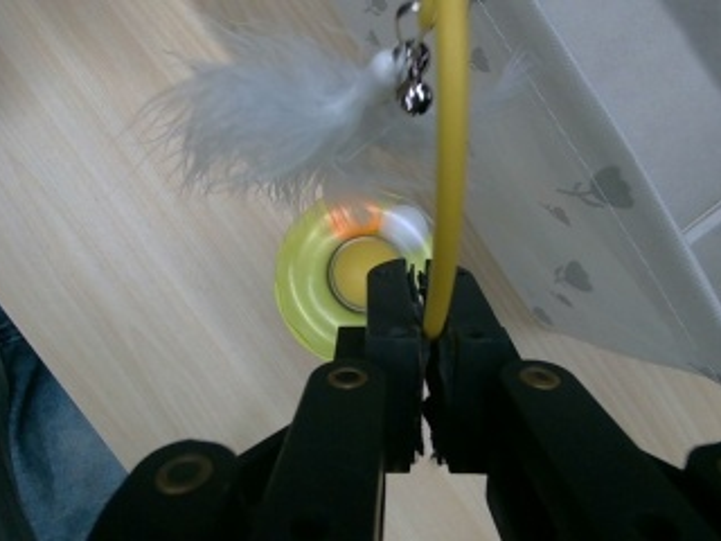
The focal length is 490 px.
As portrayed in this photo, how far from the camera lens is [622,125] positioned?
37.1 cm

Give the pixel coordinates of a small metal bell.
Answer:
(415, 93)

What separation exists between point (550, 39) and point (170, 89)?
0.919 ft

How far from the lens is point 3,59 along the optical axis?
0.35m

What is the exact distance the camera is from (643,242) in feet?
0.62

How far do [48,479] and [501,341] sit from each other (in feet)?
1.46

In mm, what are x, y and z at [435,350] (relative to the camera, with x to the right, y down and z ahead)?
(14, 15, 91)

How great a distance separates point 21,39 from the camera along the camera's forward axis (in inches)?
13.77

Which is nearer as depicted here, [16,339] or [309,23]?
[309,23]

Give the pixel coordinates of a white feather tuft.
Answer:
(269, 120)

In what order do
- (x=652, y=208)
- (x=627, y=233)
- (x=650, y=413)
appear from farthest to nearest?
(x=650, y=413), (x=627, y=233), (x=652, y=208)

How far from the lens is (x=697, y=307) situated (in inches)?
7.28

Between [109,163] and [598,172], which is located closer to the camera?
[598,172]

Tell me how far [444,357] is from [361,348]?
1.7 cm

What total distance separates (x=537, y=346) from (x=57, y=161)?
1.246 ft

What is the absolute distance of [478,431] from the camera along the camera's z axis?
8.1 centimetres

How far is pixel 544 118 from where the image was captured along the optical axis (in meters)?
0.20

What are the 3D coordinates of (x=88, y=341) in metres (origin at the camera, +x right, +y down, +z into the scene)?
(-0.196, 0.052, 0.358)

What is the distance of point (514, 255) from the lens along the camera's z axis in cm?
32.4
